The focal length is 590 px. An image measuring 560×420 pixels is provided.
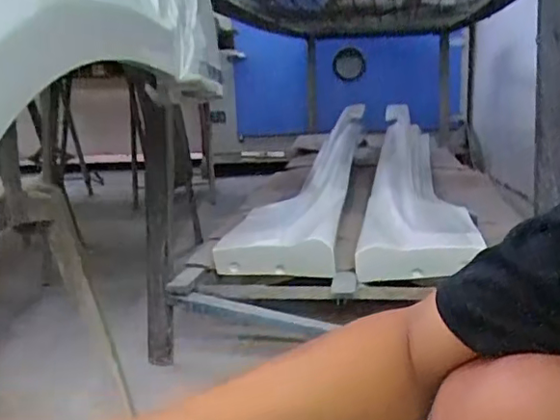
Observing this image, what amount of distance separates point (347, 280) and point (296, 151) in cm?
119.0

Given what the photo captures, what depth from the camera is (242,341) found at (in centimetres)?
131.2

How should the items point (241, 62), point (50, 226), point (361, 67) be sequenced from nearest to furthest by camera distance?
point (50, 226) → point (241, 62) → point (361, 67)

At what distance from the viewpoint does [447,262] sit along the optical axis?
1198 millimetres

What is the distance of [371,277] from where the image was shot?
115.7 cm

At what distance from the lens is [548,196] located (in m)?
1.031

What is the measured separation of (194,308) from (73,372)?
0.454m

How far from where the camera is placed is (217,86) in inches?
36.03

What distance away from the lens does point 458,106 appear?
8.782 ft

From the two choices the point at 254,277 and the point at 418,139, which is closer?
the point at 254,277

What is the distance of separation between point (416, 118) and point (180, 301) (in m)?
1.490

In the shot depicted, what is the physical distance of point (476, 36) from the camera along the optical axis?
2644mm

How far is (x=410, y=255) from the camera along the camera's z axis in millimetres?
1175

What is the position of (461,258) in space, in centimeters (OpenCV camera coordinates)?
(37.6, 10.1, 120.3)

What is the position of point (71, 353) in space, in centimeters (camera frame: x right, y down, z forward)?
(-48.9, 33.7, 139.4)

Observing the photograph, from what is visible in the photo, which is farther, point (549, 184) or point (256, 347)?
point (256, 347)

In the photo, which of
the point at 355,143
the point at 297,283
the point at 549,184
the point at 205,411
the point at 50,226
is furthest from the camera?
the point at 355,143

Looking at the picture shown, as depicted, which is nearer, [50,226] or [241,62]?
[50,226]

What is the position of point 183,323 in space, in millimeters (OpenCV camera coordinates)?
(-203, 239, 1242)

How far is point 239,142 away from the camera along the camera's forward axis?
9.442 ft

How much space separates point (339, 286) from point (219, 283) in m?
0.248

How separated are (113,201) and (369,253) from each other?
6.132 feet

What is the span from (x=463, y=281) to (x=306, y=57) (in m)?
2.515
